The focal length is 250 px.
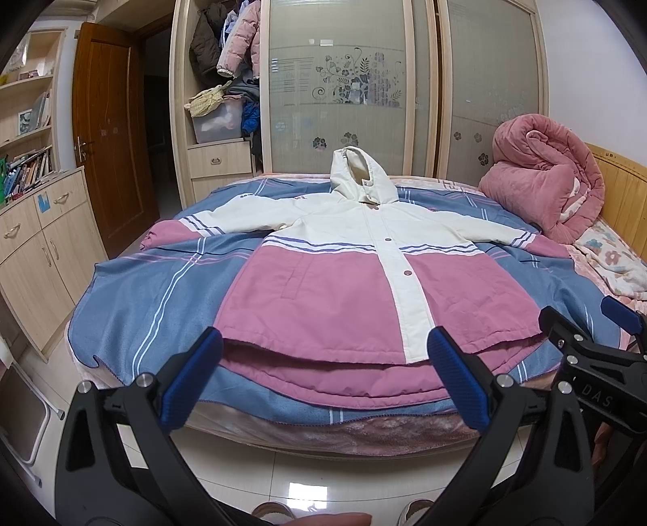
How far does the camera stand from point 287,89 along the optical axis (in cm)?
110.4

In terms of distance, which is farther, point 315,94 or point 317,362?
point 315,94

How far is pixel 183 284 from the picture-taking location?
0.42 meters

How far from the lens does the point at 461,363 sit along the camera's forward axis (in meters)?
0.08

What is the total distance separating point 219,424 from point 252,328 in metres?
0.20

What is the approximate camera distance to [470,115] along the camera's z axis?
43.20 inches

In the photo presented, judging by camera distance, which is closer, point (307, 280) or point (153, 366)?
point (153, 366)

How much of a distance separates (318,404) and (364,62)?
1432 mm

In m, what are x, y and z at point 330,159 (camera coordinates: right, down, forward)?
(0.045, -0.537, 1.310)

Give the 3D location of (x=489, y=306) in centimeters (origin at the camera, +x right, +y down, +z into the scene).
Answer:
(28.9, 8.7, 35.5)

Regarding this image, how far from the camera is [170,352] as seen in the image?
0.30 meters

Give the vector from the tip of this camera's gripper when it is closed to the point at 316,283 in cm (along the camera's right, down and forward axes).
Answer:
(-1.1, 1.0, 28.1)

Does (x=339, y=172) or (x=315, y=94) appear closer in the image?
(x=339, y=172)

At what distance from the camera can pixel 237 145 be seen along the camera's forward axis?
1.31m

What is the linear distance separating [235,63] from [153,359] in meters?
1.46

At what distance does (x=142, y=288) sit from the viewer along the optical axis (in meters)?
0.40

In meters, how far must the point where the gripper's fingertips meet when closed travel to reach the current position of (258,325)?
0.21

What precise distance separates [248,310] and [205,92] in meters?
1.47

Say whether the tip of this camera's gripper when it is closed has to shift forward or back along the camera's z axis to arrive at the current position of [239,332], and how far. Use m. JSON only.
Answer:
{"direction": "forward", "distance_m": 0.159}

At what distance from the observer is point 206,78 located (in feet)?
3.76

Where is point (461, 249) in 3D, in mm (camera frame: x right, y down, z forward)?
(338, -17, 539)

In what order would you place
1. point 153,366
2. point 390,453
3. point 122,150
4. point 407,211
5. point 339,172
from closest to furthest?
point 153,366 < point 390,453 < point 407,211 < point 339,172 < point 122,150

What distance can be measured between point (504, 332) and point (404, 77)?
1314 millimetres

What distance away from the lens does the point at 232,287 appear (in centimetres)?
39.1

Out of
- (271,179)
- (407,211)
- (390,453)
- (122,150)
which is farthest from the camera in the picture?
(122,150)

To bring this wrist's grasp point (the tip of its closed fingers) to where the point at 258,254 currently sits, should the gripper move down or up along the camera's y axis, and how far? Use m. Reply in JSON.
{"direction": "up", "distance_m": 0.038}

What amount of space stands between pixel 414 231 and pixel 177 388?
64.6cm
